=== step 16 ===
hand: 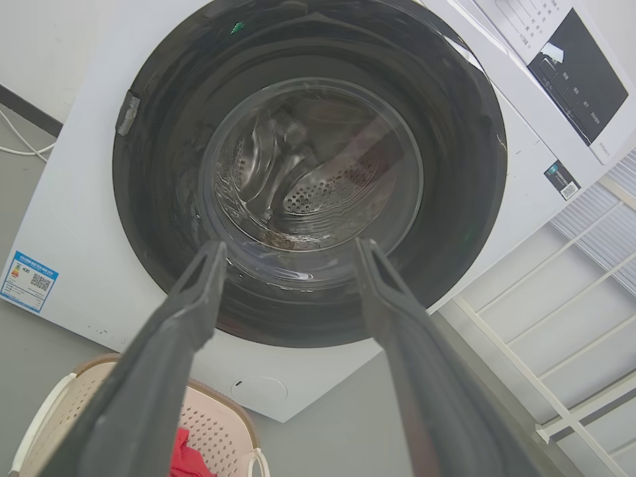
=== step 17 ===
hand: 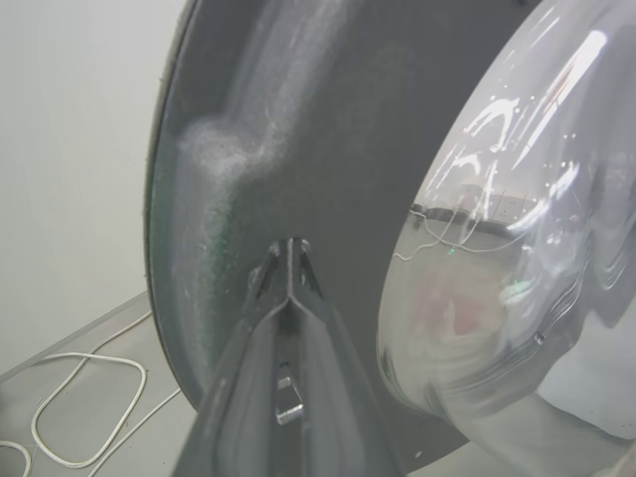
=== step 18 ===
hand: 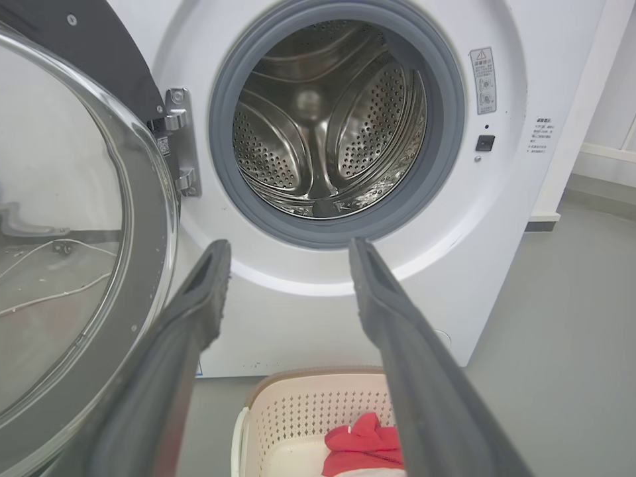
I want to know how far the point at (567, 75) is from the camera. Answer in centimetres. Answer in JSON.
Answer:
{"answer_cm": 40.7}
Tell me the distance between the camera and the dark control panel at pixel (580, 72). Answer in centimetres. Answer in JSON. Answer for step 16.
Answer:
{"answer_cm": 40.9}
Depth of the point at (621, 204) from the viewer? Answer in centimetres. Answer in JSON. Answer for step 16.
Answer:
{"answer_cm": 166.4}
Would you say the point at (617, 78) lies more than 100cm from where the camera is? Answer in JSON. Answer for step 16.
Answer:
{"answer": false}
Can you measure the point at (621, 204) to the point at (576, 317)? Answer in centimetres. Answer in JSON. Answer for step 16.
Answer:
{"answer_cm": 60.8}
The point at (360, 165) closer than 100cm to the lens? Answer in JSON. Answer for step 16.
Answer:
{"answer": true}
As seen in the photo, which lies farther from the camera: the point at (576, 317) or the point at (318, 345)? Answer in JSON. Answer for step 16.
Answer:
{"answer": "point at (576, 317)"}
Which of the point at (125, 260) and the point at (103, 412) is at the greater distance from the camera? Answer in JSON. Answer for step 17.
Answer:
{"answer": "point at (125, 260)"}
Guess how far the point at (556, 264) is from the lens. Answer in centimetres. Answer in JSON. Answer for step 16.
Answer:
{"answer_cm": 180.1}
